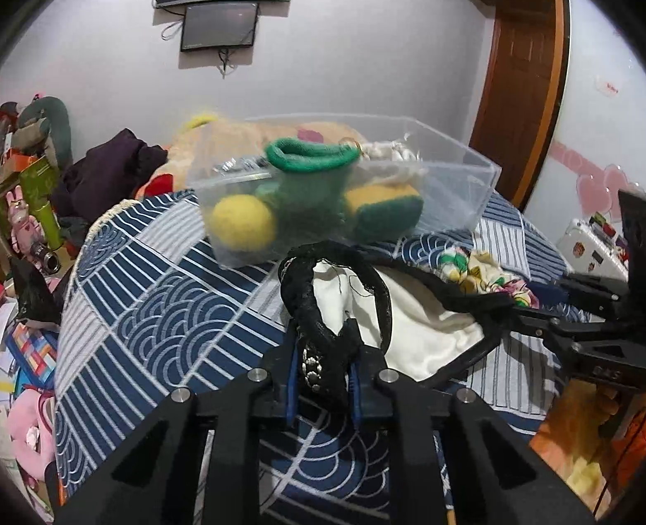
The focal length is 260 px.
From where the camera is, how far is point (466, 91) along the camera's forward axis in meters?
1.578

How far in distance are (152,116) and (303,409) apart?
1591 mm

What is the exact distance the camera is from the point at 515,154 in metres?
1.450

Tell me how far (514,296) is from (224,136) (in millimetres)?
305

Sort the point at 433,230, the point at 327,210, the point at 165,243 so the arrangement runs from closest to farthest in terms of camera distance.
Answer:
the point at 327,210, the point at 165,243, the point at 433,230

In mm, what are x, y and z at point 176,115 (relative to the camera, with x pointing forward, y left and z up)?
(1087, 827, 829)

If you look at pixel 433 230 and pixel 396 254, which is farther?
pixel 433 230

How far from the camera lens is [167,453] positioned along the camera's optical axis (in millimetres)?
41

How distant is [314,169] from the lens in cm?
13.5

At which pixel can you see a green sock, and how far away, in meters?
[312,157], 0.139 meters

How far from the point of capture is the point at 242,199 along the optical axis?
0.461ft

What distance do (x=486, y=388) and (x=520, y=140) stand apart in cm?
216.8

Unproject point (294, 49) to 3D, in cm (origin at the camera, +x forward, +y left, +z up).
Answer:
(107.7, 16.4, 122.1)

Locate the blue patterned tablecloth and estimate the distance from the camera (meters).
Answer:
[159, 294], 0.154 meters

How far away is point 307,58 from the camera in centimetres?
113.7

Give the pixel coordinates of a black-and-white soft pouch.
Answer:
(411, 323)

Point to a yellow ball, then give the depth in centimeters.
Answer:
[241, 219], 15.1 centimeters

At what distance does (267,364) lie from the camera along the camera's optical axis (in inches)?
3.39

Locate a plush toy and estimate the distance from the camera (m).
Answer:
(225, 145), 0.244 m

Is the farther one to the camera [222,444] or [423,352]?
[423,352]

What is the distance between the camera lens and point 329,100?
1.377 meters

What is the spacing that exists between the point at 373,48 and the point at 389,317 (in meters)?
1.789

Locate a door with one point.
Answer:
[523, 87]
